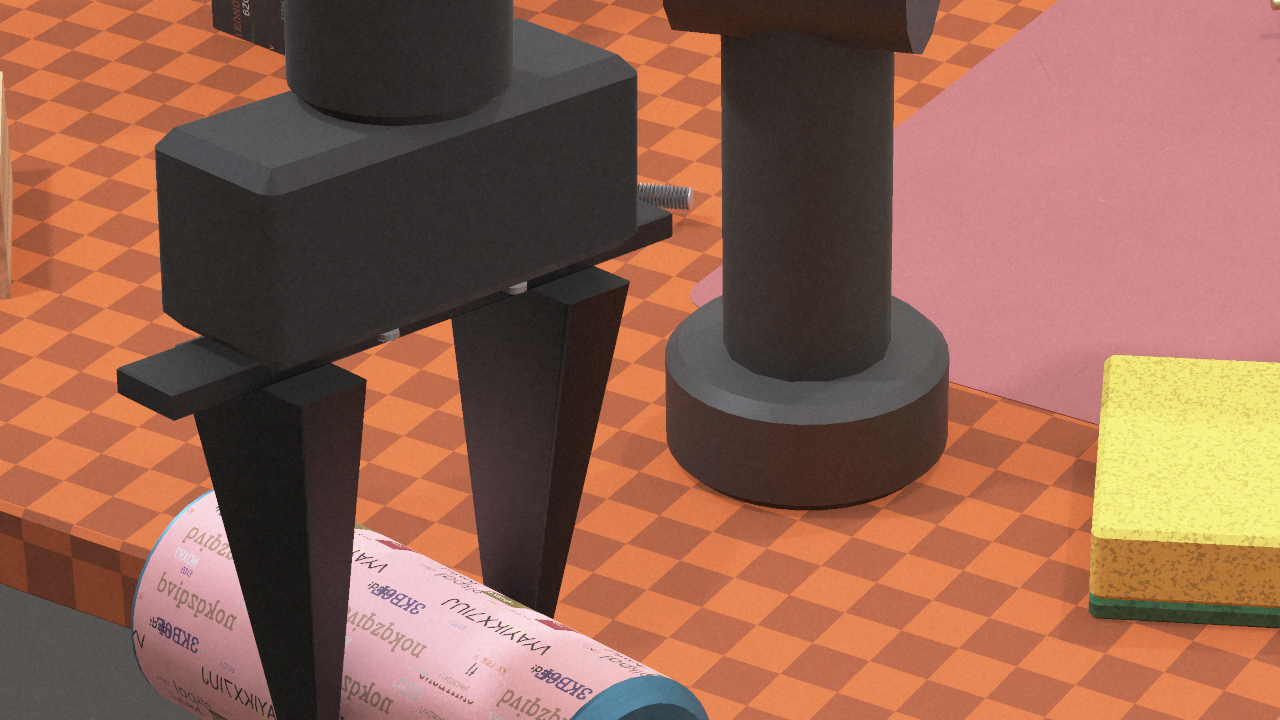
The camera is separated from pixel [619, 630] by 4 feet.
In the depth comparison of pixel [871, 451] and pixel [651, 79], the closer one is pixel [871, 451].
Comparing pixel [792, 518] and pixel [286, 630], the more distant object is pixel [792, 518].
